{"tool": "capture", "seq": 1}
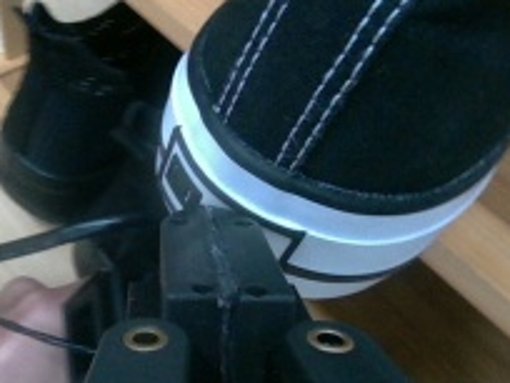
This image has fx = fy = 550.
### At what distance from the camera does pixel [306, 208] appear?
4.8 inches or so.

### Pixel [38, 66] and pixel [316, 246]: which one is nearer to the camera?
It looks like pixel [316, 246] is nearer.

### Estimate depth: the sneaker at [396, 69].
4.6 inches or so.

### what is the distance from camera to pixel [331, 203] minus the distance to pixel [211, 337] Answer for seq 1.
The gap is 2.0 inches.

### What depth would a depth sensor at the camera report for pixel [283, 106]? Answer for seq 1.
5.0 inches.

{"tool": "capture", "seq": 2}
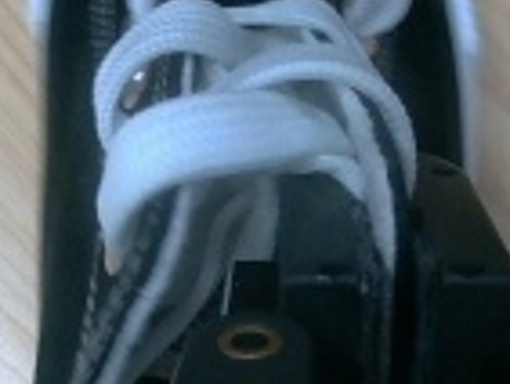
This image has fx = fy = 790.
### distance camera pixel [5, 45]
Looks like 7.4 inches.

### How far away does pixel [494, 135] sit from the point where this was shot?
Somewhere near 7.1 inches.

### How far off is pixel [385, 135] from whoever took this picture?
It's about 4.1 inches away.

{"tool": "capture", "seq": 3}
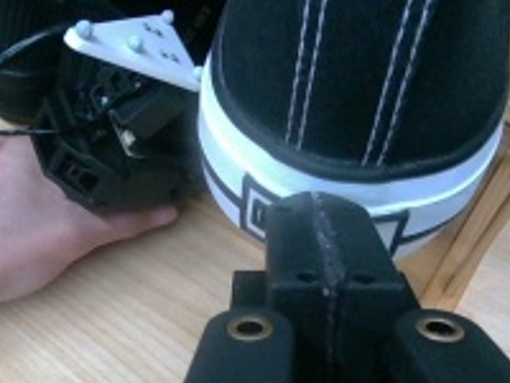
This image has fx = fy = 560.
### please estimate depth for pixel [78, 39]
It's 8.4 inches away.

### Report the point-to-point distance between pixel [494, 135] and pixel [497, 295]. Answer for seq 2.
Estimated: 4.4 inches.

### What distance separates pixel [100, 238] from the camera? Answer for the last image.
About 12.0 inches from the camera.

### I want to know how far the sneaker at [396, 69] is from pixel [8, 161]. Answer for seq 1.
The distance is about 9.6 inches.

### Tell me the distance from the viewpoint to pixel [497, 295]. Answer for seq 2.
I'd say 3.0 inches.

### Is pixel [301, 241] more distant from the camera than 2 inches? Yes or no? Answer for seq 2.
yes

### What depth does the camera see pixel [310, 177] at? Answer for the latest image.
It's roughly 5.1 inches from the lens.

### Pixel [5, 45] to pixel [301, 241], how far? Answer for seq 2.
About 4.9 inches, straight-line.

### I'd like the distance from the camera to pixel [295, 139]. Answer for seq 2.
3.7 inches.

